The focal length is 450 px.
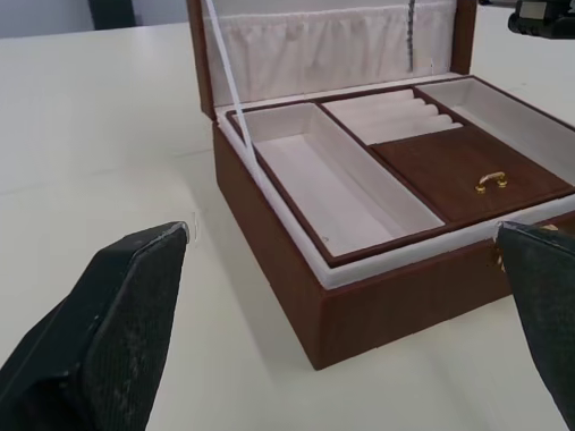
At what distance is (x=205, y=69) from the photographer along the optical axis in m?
0.291

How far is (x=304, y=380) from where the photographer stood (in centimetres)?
20.6

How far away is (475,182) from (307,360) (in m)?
0.123

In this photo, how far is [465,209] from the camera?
0.687 ft

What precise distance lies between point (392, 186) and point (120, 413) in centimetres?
18.7

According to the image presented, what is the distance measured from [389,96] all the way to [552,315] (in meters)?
0.264

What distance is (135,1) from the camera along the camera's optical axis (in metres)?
0.812

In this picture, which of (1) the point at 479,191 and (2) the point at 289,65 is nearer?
(1) the point at 479,191

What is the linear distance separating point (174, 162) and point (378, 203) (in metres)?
0.184

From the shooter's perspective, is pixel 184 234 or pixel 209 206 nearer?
pixel 184 234

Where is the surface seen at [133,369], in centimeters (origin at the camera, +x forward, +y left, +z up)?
(7.3, 2.4, -2.4)

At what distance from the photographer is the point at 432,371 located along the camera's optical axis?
0.209 m

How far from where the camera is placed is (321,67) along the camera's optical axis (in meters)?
0.329

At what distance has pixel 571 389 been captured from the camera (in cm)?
7.4

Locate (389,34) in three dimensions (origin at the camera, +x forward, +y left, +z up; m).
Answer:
(0.340, -0.080, 0.142)

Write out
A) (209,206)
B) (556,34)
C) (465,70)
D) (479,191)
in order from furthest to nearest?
(465,70) → (209,206) → (479,191) → (556,34)

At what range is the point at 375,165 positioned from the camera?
24.4 cm

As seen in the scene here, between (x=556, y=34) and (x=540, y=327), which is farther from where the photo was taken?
(x=556, y=34)

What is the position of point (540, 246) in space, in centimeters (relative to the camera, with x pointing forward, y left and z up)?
(8.1, -4.7, -0.6)

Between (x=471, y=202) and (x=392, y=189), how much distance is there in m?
0.039

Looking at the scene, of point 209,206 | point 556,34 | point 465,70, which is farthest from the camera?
point 465,70

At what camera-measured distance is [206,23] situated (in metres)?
0.287

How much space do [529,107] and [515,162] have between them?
3.69 inches
